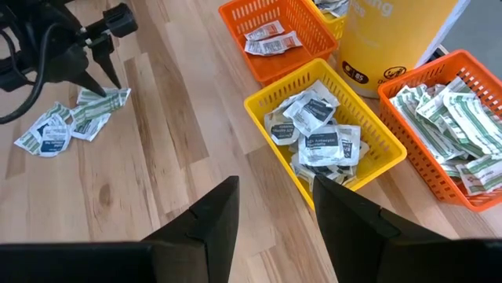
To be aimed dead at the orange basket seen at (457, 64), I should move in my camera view up.
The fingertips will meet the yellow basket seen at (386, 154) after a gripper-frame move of 13 cm to the right, 6 cm down and 16 cm forward.
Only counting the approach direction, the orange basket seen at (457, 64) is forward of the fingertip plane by 21 cm.
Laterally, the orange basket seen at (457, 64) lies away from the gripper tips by 22 cm to the right.
